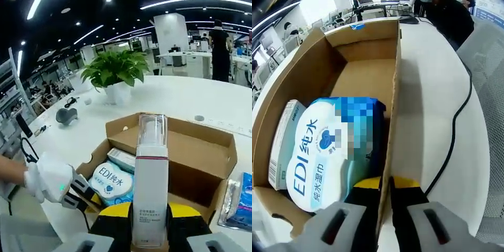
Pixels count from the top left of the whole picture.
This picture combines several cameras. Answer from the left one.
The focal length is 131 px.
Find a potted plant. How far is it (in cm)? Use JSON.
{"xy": [115, 67], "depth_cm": 55.1}
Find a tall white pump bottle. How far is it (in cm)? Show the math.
Location: (149, 180)
Edge pixels: (133, 180), (168, 182)
Size in pixels = √((168 - 133)² + (182 - 180)²) = 35 px
Actual size ≈ 2.7 cm
Depth = focal length × actual size / size in pixels = 131 × 2.7 / 35 = 10.1 cm
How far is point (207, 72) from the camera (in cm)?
246.2
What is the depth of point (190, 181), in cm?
23.9
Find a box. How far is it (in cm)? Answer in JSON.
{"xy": [198, 151], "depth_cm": 27.5}
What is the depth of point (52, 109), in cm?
108.1
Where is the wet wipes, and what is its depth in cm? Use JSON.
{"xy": [111, 179], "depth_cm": 26.7}
